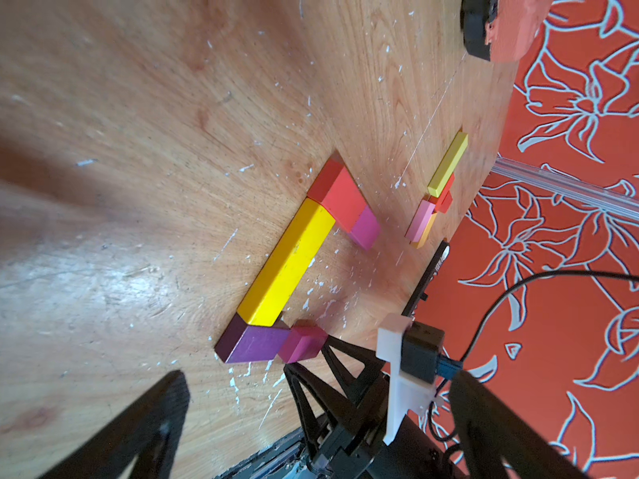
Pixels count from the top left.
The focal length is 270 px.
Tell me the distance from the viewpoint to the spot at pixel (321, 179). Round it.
19 cm.

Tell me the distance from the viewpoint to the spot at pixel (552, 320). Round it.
70 cm.

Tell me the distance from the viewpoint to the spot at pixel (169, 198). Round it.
12 cm.

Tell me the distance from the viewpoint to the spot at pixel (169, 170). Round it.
11 cm.

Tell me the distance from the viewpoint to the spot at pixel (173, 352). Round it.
16 cm.

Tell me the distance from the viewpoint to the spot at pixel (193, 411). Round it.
20 cm.

